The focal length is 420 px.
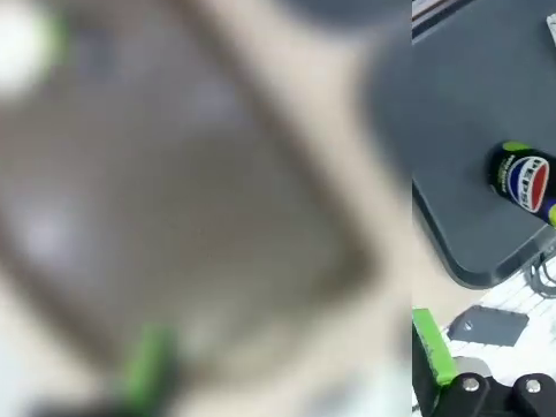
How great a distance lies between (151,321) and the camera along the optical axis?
36.7 cm

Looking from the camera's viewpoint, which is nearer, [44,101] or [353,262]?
[44,101]

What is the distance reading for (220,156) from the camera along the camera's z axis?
0.322 meters

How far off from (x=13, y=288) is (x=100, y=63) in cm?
23.2

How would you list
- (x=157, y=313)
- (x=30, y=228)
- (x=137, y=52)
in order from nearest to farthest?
1. (x=137, y=52)
2. (x=30, y=228)
3. (x=157, y=313)

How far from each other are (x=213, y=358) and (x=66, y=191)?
8.22 inches

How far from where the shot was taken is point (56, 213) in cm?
32.4

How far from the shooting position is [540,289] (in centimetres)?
58.8

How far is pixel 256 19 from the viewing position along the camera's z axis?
0.291 meters

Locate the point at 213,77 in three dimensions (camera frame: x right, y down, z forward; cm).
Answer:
(-4.8, -9.8, 30.1)

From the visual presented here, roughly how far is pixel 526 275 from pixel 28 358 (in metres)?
0.703

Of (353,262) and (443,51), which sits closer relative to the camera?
(443,51)

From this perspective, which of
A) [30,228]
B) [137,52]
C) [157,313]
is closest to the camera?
[137,52]

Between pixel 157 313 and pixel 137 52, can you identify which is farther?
pixel 157 313

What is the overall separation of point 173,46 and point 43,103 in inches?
4.58

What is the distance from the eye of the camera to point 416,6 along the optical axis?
0.974 feet

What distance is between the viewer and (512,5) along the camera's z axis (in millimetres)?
301

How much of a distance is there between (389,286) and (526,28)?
0.907ft

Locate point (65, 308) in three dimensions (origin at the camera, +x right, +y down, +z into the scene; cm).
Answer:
(-20.2, 9.6, 35.4)

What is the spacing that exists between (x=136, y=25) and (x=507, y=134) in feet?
1.086

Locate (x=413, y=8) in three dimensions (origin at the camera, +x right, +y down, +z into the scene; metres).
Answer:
(0.110, -0.160, 0.297)

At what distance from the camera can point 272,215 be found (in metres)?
0.343

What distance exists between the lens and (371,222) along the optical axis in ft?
1.168
